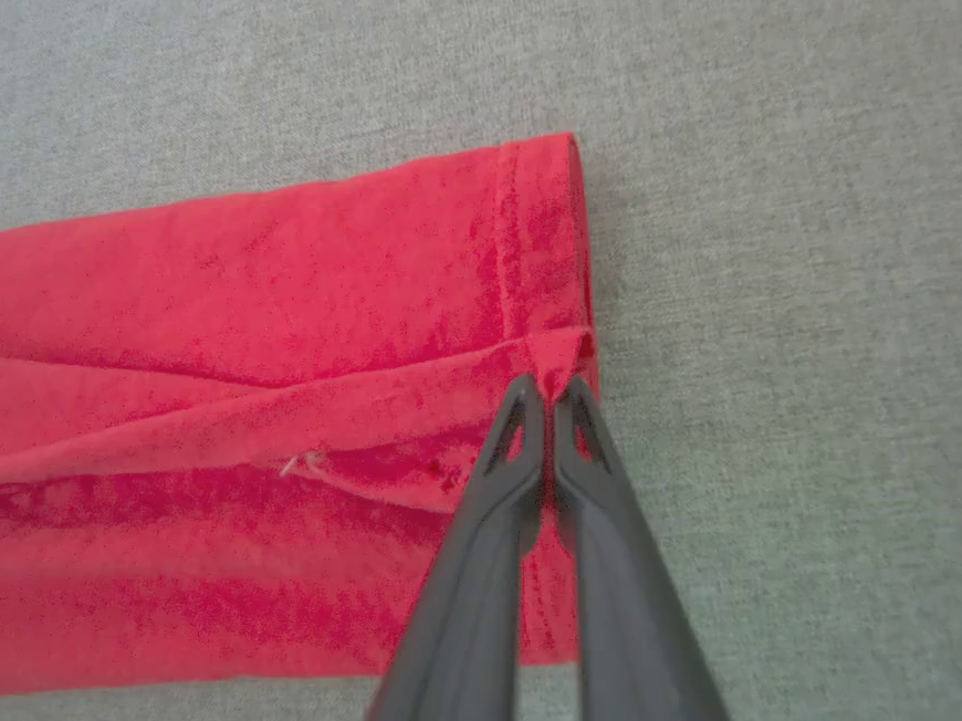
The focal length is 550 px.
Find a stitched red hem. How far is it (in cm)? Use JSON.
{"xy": [543, 247], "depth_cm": 11.6}
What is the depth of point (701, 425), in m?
0.12
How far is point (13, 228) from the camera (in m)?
0.15
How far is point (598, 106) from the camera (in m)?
0.14
